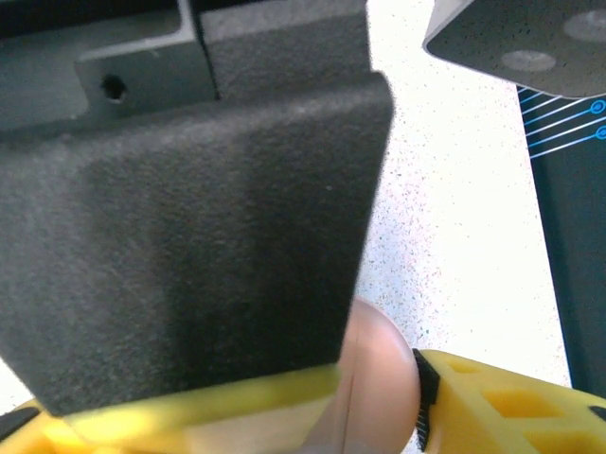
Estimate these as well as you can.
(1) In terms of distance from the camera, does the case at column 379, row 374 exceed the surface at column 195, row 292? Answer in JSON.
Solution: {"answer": true}
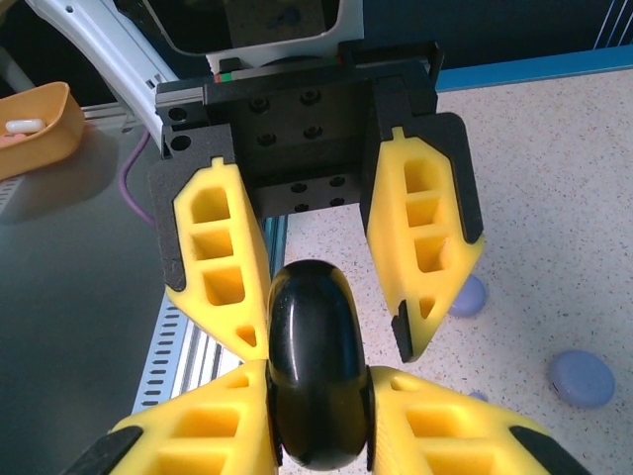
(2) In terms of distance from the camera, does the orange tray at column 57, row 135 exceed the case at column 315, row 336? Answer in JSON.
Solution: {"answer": true}
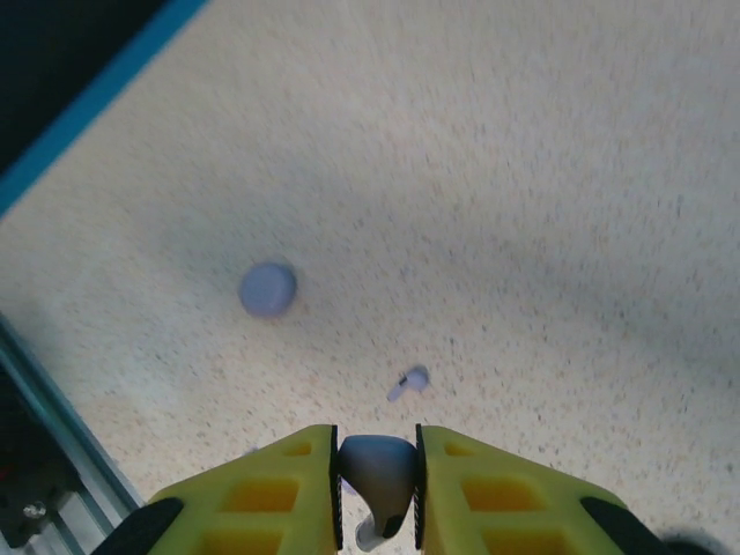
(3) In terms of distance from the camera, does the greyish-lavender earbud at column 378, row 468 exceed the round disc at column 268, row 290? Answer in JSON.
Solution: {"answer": false}
